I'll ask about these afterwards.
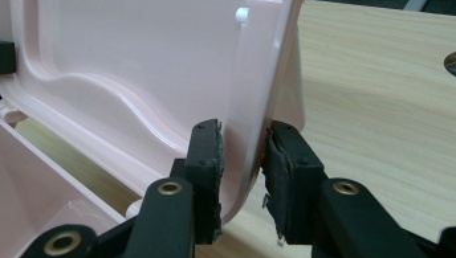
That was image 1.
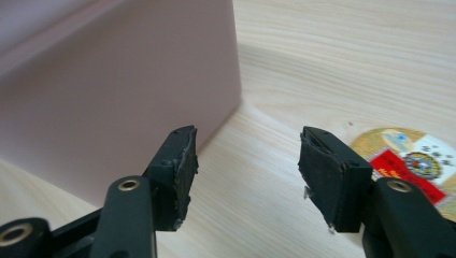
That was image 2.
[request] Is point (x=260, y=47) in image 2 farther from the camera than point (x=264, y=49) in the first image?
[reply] Yes.
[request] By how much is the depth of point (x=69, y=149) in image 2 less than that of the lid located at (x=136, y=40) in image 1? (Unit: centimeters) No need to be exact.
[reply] 6
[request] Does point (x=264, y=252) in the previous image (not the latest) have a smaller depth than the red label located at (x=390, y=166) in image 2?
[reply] No.
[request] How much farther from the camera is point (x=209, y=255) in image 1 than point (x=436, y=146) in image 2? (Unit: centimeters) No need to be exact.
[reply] 9
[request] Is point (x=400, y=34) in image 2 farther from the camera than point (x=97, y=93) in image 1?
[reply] Yes.
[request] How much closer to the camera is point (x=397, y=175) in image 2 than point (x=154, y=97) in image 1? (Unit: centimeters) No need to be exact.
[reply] 3
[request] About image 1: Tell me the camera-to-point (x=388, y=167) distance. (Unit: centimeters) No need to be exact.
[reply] 24
